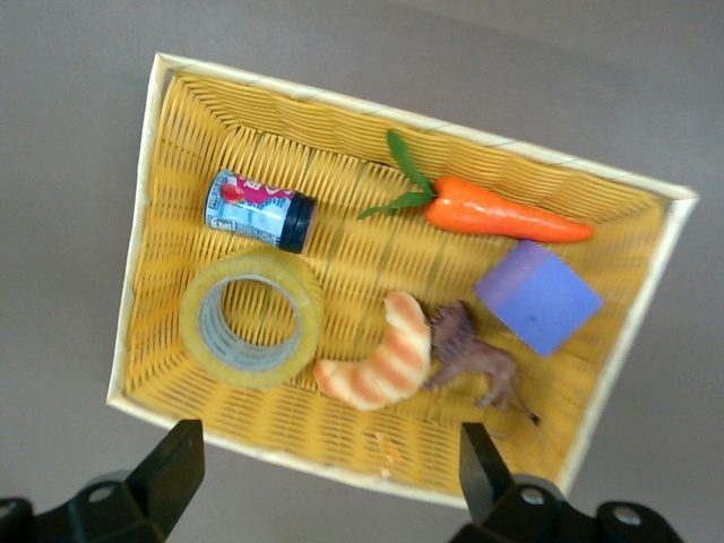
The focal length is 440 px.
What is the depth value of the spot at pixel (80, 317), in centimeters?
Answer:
Approximately 40.6 cm.
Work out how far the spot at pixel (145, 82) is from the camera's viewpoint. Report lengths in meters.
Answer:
Approximately 0.358 m.
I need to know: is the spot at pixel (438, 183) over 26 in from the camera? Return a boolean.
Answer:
False
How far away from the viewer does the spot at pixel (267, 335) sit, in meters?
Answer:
Approximately 0.403 m.
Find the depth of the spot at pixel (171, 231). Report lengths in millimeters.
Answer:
Approximately 355 mm.
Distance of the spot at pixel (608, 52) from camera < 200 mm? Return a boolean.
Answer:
False
